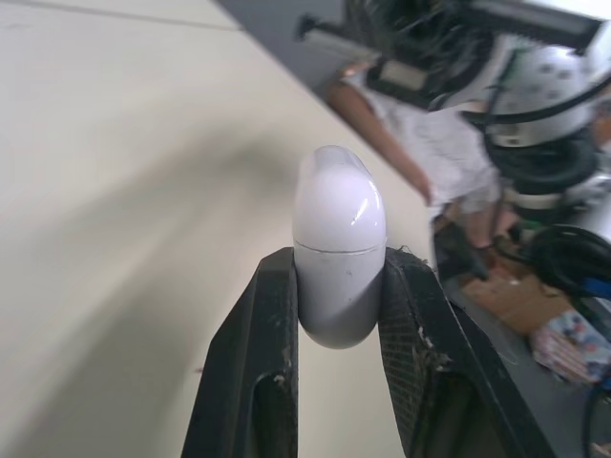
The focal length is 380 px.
**What's the actual width across the case? Report lengths in cm.**
Something like 2.0 cm.

**Tell me the actual length of the case. Report lengths in cm.**
I'd put the case at 4.8 cm.

**Give me the range from the camera to the case. Report lengths in cm.**
Approximately 7.5 cm.

